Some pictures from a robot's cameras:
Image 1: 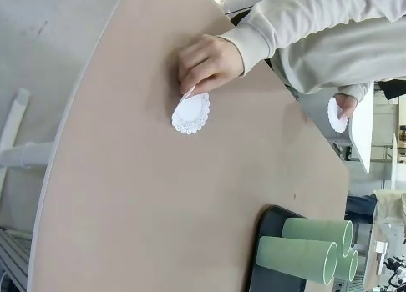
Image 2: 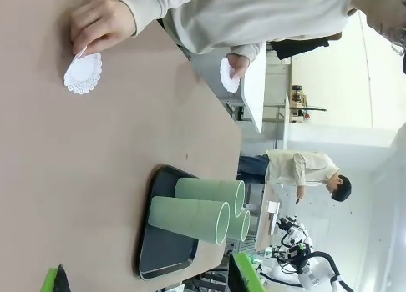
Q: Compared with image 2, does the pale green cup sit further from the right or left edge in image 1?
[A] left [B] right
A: A
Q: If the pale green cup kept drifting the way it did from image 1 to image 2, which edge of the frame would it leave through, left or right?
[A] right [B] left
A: B
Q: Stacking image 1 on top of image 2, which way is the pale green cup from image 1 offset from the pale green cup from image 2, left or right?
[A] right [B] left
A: A
